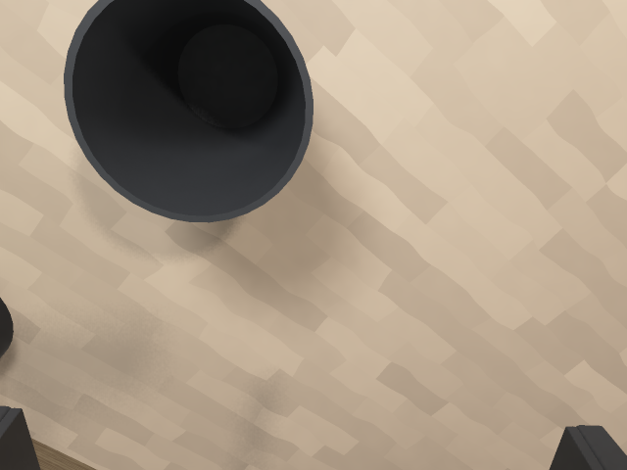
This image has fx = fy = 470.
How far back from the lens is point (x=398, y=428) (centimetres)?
39.7
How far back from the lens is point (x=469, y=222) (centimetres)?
32.0
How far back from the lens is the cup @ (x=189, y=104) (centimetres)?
27.6
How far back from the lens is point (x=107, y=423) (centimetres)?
38.2
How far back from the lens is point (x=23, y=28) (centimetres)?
26.0
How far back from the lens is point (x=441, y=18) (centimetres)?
26.6
